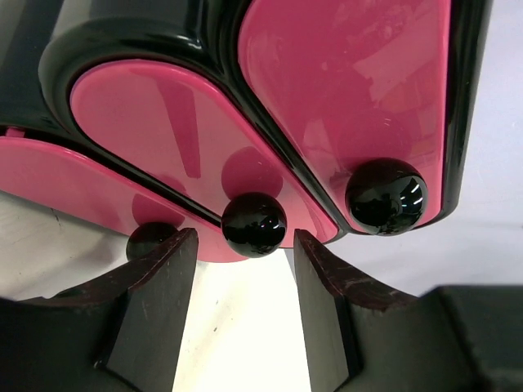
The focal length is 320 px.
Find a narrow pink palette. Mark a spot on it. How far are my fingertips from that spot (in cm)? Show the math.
Where the fingertips would meet: pixel (243, 235), depth ≈ 14.9 cm
Narrow pink palette: pixel (362, 100), depth ≈ 9.4 cm
Ahead = object depth - fingertip depth = 9.4 - 14.9 = -5.5 cm
Right of the fingertips ≈ 3.7 cm
Down from the fingertips ≈ -4.6 cm
Straight-line distance = √(ahead² + right² + down²) = √((-5.5)² + 3.7² + (-4.6)²) = 8.1 cm
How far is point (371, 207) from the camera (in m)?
0.12
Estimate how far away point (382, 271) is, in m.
0.47
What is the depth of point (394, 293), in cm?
7.3
